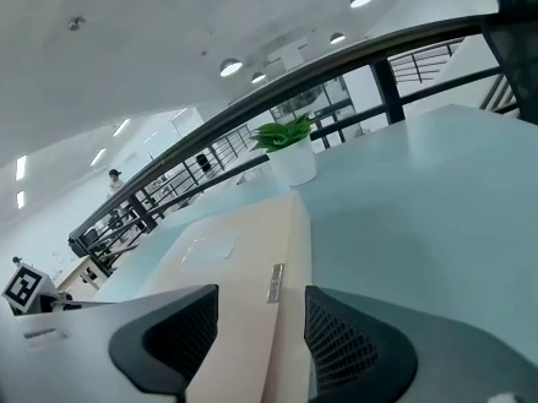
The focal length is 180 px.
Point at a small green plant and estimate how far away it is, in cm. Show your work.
Position in the image: (273, 137)
Opposite edges: (254, 140), (310, 129)
Span in the image = √((310 − 254)² + (140 − 129)²) = 57 px
Real span ≈ 11.8 cm
Depth = focal length × real span ÷ span in the image = 180 × 11.8 ÷ 57 = 37.3 cm
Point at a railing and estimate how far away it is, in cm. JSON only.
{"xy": [134, 205], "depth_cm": 100.6}
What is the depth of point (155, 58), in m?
2.77
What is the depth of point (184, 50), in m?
3.07
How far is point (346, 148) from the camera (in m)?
0.46
